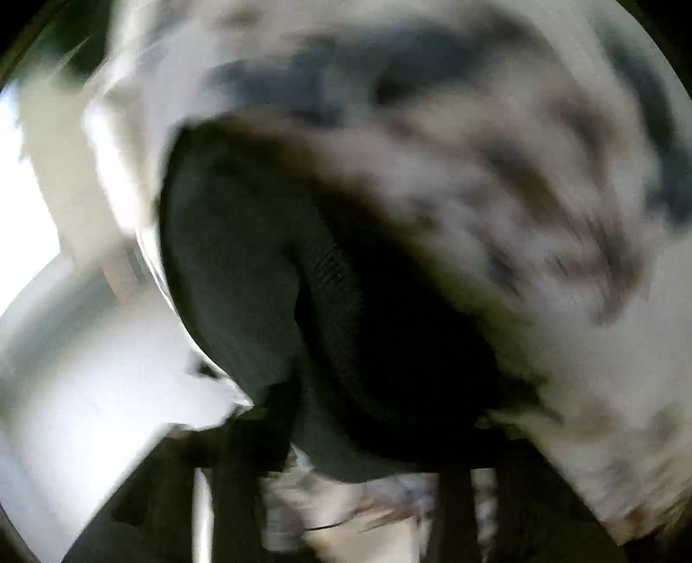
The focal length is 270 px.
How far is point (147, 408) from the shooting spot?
1425 mm

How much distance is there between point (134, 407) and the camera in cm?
138.3

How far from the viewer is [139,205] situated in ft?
1.184

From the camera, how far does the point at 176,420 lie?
1.461m

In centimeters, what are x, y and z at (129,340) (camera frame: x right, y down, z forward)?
(-178.5, 36.5, 163.2)

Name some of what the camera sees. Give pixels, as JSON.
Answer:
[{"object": "black garment", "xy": [242, 260]}]

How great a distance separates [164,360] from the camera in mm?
1680

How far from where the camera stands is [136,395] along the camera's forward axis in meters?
1.442

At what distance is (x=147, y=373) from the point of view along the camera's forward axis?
1.567 m

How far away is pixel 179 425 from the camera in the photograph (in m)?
1.447
